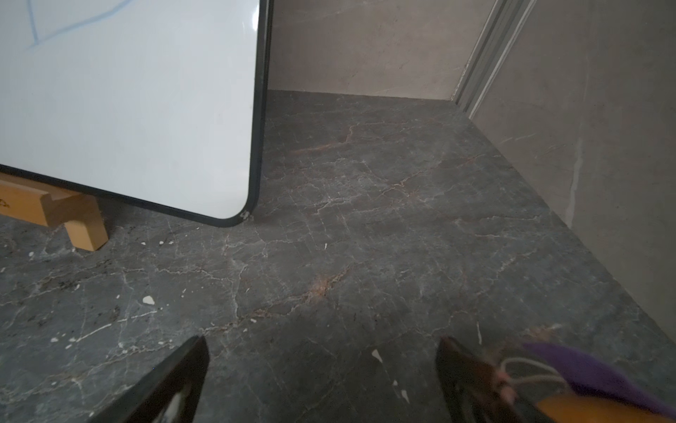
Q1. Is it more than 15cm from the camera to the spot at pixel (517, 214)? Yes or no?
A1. yes

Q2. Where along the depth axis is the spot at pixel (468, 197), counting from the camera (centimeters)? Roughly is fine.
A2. 27cm

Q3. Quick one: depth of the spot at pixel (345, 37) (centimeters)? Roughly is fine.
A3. 38cm

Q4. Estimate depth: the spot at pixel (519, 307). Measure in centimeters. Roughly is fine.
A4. 19cm

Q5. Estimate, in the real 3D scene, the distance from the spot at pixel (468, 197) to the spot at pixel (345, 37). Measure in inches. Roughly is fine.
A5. 12in

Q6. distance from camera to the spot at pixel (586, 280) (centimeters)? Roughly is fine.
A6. 21cm

